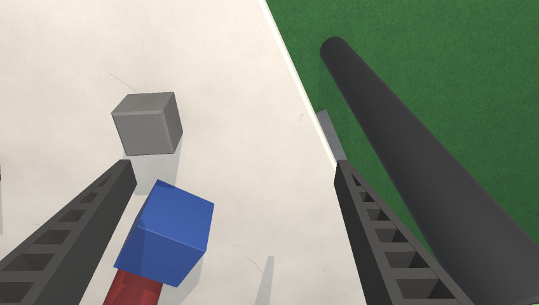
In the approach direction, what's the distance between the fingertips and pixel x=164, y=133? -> ~4 cm
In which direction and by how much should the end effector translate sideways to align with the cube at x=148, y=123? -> left by 4 cm
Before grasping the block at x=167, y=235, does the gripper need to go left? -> yes
